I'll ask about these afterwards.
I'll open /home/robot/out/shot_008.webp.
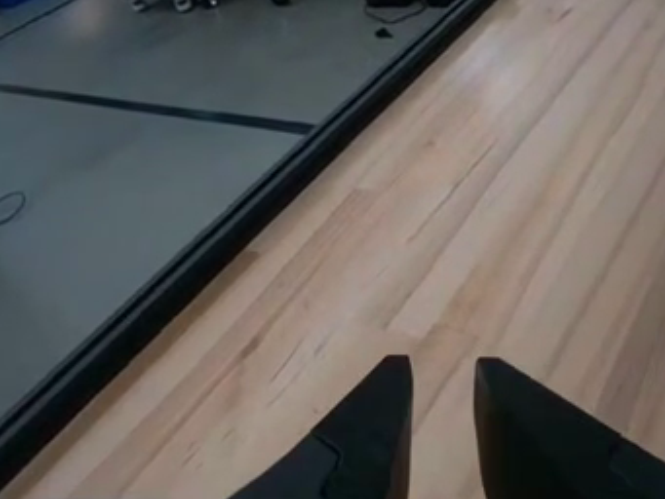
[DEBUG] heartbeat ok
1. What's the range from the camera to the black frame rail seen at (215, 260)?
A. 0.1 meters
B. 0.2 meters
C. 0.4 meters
C
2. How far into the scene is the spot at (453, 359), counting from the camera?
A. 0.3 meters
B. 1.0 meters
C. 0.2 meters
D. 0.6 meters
A
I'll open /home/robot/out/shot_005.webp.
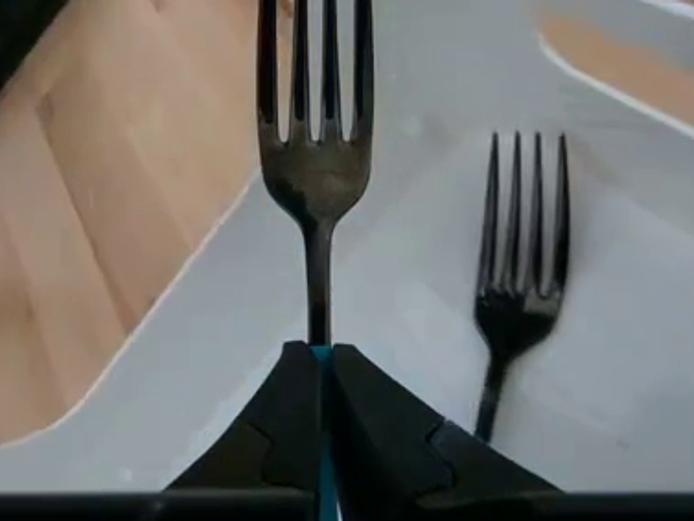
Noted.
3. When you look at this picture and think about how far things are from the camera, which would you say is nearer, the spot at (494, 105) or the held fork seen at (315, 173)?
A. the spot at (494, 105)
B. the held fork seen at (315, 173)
B
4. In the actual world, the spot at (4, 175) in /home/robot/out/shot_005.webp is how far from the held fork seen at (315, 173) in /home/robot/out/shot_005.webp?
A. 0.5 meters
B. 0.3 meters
B
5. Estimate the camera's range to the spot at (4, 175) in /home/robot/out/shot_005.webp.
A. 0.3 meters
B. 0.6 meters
A
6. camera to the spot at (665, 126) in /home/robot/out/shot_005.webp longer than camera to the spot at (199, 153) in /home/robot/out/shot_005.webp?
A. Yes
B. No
B
